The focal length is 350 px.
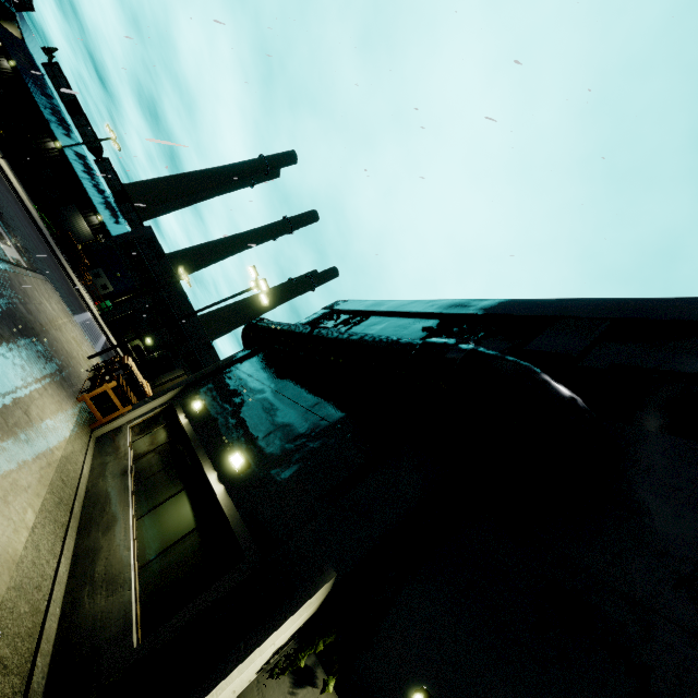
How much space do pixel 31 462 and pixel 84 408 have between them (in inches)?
280

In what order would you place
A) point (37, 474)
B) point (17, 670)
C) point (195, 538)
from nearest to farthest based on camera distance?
1. point (17, 670)
2. point (195, 538)
3. point (37, 474)

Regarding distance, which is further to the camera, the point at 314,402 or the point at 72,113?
the point at 72,113

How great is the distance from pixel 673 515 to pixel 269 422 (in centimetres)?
705

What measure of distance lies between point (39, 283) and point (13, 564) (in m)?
17.2

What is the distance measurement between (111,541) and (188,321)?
47.8 meters

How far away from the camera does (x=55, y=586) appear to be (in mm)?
5340

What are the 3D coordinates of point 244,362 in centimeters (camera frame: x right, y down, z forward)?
(-411, 54, 1377)

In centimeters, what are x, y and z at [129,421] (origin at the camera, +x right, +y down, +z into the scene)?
(-759, 250, 1205)

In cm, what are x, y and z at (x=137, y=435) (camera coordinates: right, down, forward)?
(-659, 271, 1089)

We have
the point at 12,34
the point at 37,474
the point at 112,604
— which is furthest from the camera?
the point at 12,34

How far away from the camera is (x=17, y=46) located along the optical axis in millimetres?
40719

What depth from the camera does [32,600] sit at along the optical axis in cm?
482

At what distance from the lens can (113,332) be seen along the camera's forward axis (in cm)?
3844

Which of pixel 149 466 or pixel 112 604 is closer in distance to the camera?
pixel 112 604

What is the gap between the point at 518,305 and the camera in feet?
29.1

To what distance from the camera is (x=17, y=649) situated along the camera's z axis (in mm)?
4156

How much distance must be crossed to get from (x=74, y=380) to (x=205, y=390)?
5154 millimetres

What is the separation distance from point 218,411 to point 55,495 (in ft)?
12.8

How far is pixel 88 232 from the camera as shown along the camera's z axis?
4853 centimetres

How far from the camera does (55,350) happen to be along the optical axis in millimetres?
12586

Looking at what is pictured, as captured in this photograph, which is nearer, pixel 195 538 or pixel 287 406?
pixel 195 538

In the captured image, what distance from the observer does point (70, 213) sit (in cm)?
4725
